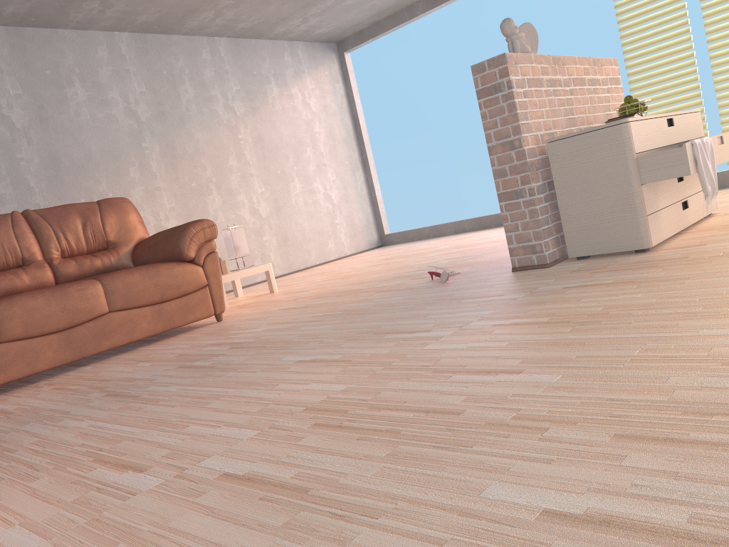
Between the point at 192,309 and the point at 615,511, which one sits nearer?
the point at 615,511

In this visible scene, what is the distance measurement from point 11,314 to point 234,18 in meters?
3.78

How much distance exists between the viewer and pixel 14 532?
1.28 meters

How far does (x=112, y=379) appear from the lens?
2782 mm

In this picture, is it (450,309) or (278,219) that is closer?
(450,309)

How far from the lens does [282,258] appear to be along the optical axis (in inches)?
259

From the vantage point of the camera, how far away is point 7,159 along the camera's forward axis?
15.7 ft

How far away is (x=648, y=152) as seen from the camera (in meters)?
3.37

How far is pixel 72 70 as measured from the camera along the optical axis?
5196mm

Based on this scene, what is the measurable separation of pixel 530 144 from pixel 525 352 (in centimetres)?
165

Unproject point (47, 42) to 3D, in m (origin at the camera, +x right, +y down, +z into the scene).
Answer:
(-2.55, -1.86, 5.07)

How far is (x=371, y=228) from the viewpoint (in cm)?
760

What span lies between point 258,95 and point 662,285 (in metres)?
5.24

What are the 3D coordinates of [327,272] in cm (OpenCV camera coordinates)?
(-34, -1, 582)

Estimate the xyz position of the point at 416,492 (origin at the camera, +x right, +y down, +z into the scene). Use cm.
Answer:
(9, 37, 105)

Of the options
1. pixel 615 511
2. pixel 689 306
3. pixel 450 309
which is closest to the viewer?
pixel 615 511

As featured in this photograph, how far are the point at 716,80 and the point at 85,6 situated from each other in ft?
16.3

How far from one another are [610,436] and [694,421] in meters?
0.14

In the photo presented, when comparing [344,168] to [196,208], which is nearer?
[196,208]

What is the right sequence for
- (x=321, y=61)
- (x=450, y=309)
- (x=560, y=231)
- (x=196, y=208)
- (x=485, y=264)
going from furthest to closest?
1. (x=321, y=61)
2. (x=196, y=208)
3. (x=485, y=264)
4. (x=560, y=231)
5. (x=450, y=309)

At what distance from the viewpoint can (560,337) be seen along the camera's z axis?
1.79 m

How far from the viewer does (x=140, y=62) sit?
5.64m

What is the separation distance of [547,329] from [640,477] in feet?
3.30
